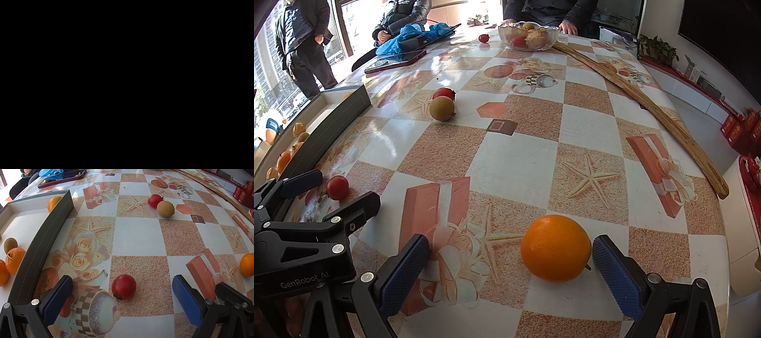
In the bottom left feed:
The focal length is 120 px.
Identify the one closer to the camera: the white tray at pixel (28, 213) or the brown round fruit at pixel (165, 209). brown round fruit
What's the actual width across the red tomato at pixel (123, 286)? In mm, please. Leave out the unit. 21
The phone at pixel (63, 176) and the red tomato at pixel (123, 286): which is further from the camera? phone
